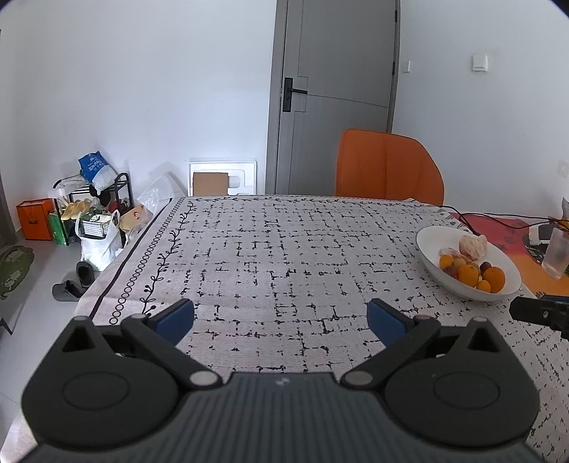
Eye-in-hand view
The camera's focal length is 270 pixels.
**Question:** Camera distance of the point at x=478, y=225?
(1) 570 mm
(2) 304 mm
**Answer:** 1

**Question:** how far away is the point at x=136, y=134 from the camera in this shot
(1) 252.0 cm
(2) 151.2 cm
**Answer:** 2

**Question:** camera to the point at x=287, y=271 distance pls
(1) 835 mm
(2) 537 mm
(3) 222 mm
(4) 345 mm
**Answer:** 4

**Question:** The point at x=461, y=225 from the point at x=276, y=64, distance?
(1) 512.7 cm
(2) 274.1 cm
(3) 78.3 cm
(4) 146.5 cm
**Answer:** 4

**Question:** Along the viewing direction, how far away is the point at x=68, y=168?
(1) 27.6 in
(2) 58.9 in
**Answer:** 2

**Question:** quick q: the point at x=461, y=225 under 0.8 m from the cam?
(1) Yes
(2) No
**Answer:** 1

